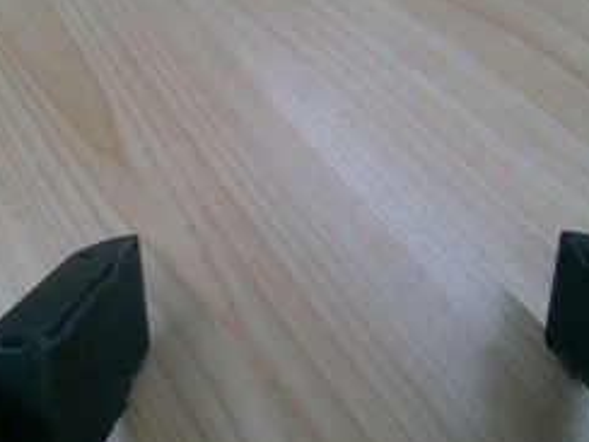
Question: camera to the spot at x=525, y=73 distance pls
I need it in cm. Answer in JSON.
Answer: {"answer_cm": 13.4}

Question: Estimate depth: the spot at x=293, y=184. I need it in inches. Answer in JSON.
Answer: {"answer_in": 4.7}

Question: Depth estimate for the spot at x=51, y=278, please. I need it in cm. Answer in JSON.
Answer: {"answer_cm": 7.2}

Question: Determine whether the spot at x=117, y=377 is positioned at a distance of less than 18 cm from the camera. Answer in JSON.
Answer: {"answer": true}

